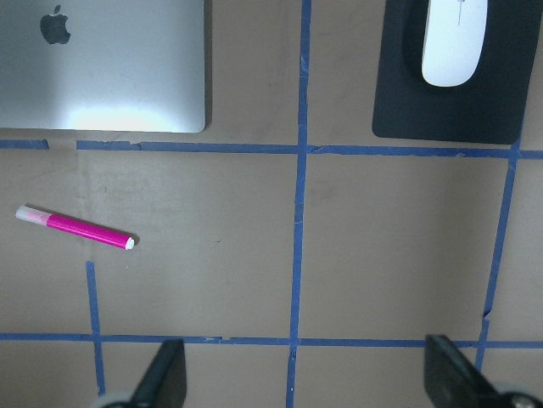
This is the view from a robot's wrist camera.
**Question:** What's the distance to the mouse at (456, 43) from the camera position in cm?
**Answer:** 39.4 centimeters

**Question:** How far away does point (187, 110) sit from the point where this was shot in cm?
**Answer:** 42.1 centimeters

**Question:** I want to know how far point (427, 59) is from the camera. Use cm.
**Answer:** 39.9 centimeters

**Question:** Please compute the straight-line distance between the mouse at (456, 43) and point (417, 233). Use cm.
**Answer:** 20.6 centimeters

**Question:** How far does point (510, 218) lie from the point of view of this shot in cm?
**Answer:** 45.7 centimeters

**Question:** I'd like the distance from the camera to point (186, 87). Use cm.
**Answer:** 41.5 centimeters

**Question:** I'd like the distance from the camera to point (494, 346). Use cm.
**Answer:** 49.7 centimeters

